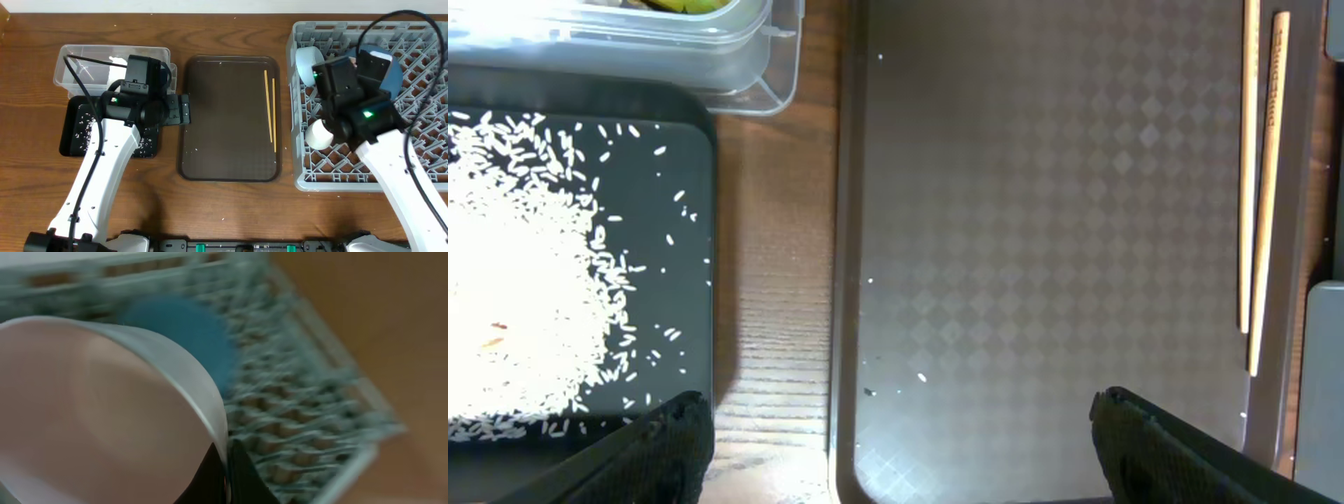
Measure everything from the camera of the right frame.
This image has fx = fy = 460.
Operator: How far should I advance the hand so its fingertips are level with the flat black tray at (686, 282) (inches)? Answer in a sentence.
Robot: The along-axis distance from the fingertips to the flat black tray at (686, 282) works out to 5.5 inches.
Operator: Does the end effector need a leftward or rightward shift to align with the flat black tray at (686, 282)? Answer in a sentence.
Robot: Measured against the claw, the flat black tray at (686, 282) lies left.
